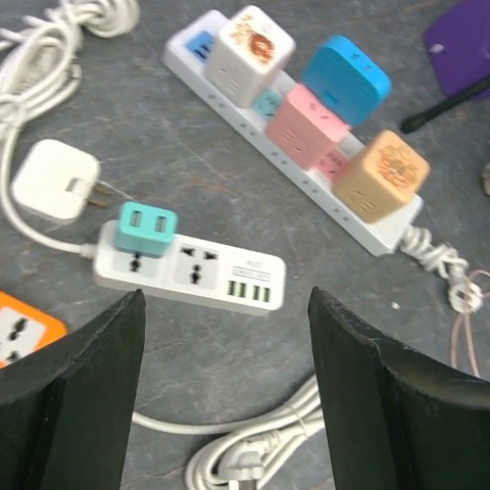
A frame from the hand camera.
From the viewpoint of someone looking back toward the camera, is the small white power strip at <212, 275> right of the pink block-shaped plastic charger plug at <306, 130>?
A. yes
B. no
A
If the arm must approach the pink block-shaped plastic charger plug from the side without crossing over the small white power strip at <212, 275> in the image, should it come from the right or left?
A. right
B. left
A
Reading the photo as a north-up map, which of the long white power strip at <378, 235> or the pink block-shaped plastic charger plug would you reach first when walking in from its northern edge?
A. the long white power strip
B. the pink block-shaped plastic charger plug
B
